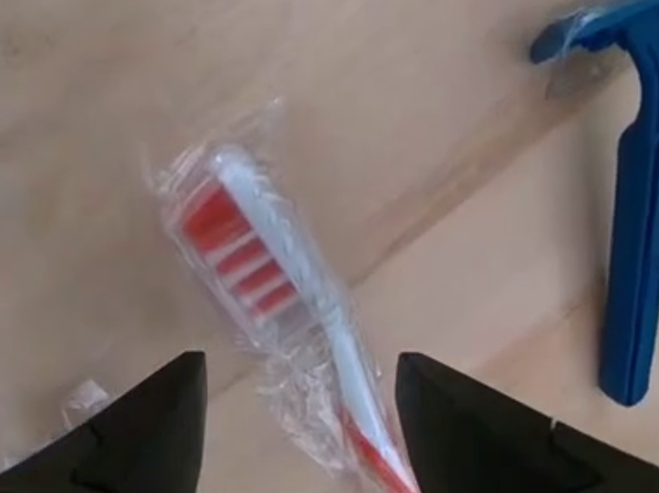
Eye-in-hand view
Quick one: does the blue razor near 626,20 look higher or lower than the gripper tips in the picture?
The blue razor near 626,20 is higher in the picture.

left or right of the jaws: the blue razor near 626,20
From what I can see, right.

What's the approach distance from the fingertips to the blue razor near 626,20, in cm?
Approximately 3.2 cm.

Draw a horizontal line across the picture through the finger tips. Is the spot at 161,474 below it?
Yes.

